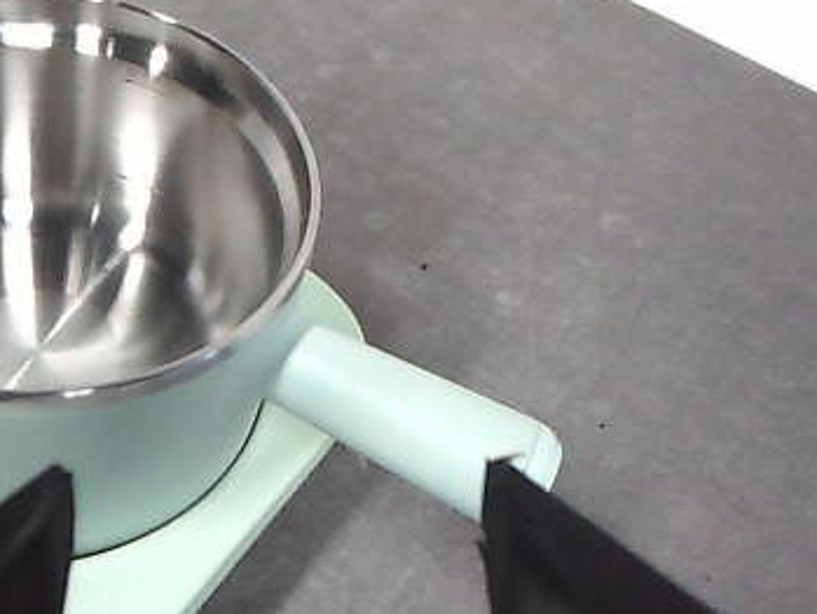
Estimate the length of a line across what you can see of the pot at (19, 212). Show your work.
Physical size ~ 16.2 cm
Edges: (109, 2), (159, 524)
Size in the image = sqrt((159 - 109)**2 + (524 - 2)**2) = 524 px
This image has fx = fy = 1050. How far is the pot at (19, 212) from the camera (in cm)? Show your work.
Depth = focal length * physical size / size in the image = 1050 * 16.2 / 524 = 32.5 cm
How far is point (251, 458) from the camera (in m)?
0.339
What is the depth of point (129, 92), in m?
0.342
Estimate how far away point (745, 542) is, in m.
0.416
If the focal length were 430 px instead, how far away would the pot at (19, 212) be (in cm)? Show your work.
Depth = focal length * physical size / size in the image = 430 * 16.2 / 524 = 13.3 cm
